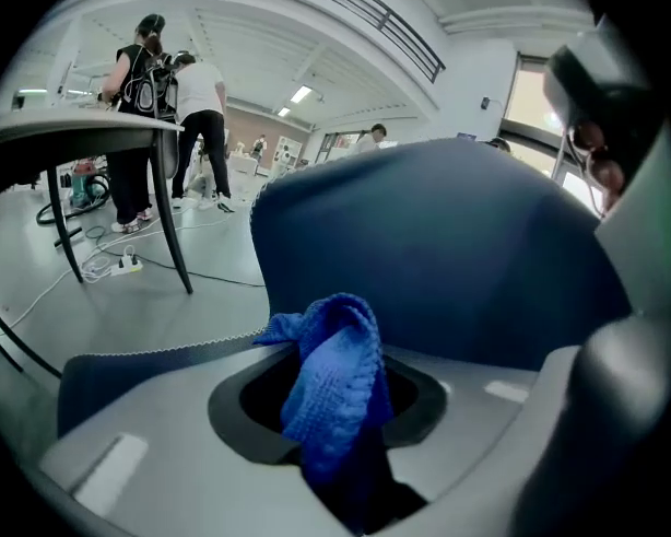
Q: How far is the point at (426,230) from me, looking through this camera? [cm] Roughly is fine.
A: About 13 cm.
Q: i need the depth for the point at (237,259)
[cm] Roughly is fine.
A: Its depth is about 99 cm.
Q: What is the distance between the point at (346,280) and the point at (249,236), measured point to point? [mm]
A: It comes to 1403 mm.
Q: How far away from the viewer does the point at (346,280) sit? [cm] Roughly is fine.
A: The camera is 16 cm from the point at (346,280).
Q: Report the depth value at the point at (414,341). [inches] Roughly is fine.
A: The point at (414,341) sits about 5 in away.
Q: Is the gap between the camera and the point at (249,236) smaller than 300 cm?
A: yes
